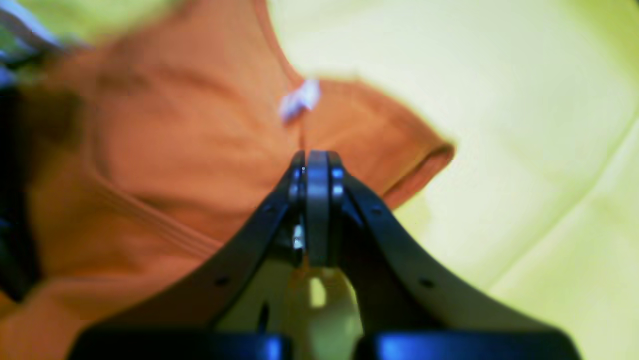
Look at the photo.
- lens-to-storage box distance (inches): No storage box visible
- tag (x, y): (299, 100)
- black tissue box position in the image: Not in the image
